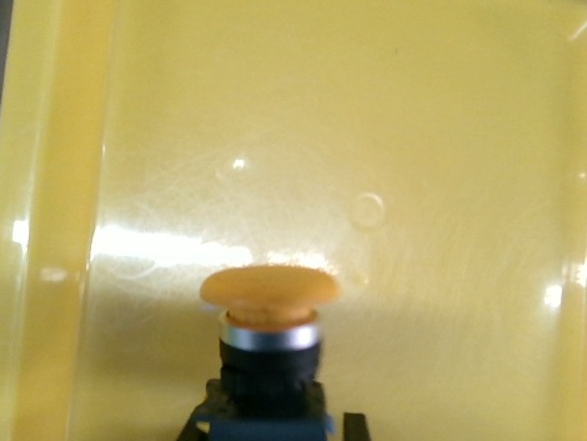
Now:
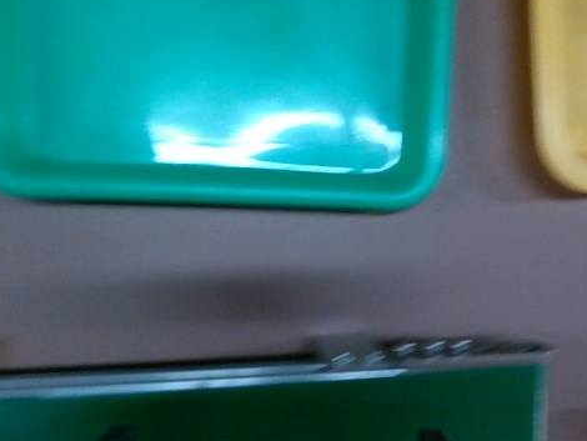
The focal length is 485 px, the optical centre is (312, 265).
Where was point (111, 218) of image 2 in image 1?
out of view
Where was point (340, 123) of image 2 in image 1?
out of view
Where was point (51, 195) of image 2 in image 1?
out of view
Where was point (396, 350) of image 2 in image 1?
out of view
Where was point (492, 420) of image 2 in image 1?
out of view
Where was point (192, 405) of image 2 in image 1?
out of view
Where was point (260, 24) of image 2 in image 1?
out of view
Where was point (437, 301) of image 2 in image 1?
out of view
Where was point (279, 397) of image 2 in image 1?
out of view
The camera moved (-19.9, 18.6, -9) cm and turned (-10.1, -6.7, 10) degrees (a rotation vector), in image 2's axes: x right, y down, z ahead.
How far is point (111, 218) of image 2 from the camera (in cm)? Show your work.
Same point in image 1: out of view, so can't triangulate
Depth ≈ 27.7 cm
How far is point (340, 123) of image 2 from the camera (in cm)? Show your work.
Same point in image 1: out of view, so can't triangulate
Depth ≈ 28.2 cm
